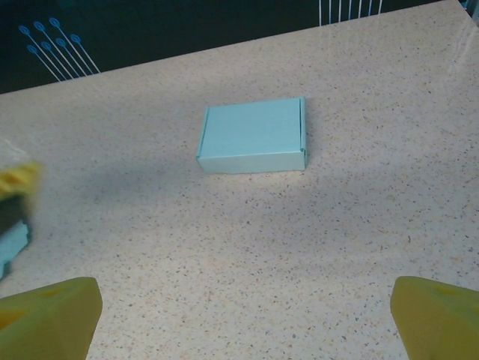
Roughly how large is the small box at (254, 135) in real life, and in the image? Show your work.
True size ≈ 15.2 cm
Opposite edges: (199, 139), (305, 133)
Apparent size = √((305 - 199)² + (139 - 133)²) = 106 px
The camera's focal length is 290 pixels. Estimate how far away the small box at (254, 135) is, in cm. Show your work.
Distance = focal length · true size / apparent size = 290 · 15.2 / 106 = 41.6 cm
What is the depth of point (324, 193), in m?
0.387
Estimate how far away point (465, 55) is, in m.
0.456
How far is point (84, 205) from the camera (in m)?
0.474
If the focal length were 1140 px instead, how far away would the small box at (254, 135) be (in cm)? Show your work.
Distance = focal length · true size / apparent size = 1140 · 15.2 / 106 = 163.5 cm
